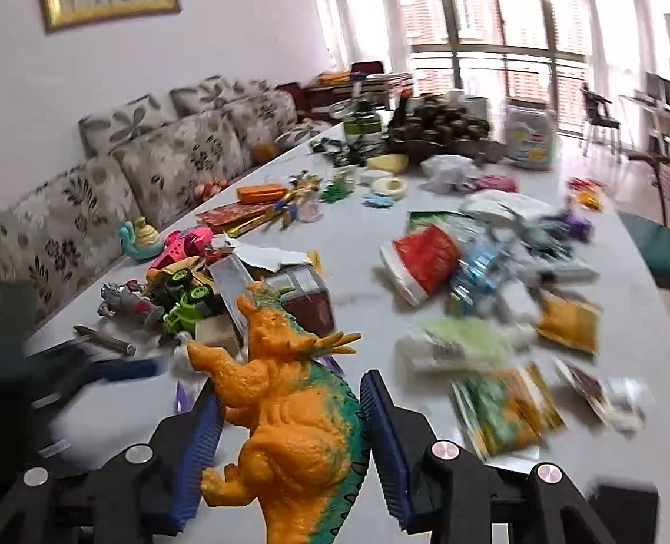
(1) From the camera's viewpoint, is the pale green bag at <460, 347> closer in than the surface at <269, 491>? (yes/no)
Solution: No.
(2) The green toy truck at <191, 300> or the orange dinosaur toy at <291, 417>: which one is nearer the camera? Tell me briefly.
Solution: The nearer one is the orange dinosaur toy.
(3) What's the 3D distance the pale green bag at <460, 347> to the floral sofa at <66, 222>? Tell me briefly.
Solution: Close to 152.0 cm.
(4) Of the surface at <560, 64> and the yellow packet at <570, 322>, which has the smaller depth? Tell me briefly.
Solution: The yellow packet at <570, 322>, it seems.
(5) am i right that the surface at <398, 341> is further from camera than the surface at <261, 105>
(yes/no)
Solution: No.
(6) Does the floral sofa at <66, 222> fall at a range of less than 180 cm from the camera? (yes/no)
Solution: Yes.
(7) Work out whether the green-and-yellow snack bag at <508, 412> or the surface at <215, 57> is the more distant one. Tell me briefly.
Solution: That's the surface at <215, 57>.
